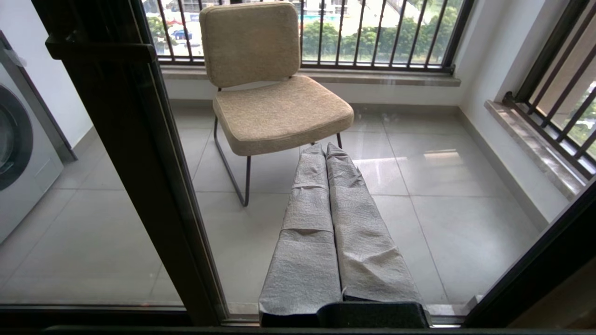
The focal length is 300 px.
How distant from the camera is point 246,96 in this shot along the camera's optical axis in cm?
158.3

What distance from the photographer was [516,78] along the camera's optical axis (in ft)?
5.60

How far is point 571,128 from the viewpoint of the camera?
4.663 ft

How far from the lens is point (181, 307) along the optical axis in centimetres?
106.2

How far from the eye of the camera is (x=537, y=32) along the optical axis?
5.011ft

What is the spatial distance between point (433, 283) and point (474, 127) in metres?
1.22

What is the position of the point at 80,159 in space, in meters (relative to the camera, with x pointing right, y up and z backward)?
(-1.288, 0.102, -1.719)

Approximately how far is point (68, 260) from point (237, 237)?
725mm

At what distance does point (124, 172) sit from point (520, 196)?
1.80 m

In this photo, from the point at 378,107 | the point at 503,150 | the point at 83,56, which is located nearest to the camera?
the point at 83,56

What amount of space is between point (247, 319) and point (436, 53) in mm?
2039

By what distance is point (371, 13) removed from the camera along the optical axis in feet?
6.17

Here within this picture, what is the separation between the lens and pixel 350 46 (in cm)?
202.2

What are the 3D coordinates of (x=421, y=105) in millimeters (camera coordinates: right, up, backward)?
(839, 507, -2173)

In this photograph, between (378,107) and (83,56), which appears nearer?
(83,56)

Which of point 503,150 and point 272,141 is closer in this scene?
point 272,141

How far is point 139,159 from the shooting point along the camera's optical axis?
1.542ft

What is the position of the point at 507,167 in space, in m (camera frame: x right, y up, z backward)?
(1.129, 0.051, -1.687)

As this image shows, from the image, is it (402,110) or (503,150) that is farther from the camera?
(402,110)

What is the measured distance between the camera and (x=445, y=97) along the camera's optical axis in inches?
83.94

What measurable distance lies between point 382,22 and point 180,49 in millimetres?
1353

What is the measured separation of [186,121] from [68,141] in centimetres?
66.4

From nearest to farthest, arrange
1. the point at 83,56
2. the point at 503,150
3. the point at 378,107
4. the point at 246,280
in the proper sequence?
the point at 83,56, the point at 246,280, the point at 503,150, the point at 378,107
